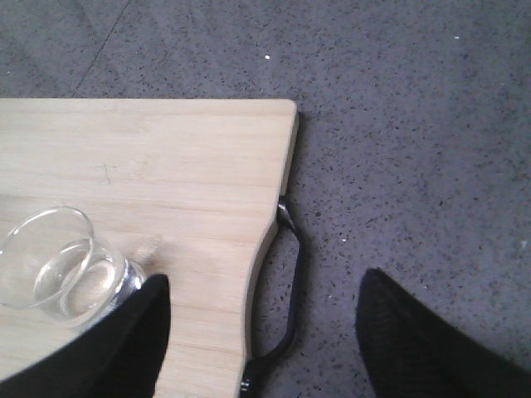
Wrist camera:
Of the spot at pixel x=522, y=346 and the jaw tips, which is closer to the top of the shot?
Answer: the jaw tips
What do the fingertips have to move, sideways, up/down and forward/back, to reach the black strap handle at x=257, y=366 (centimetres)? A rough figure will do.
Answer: 1 cm left, 8 cm down, 6 cm forward
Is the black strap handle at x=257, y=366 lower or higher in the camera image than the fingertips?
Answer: lower
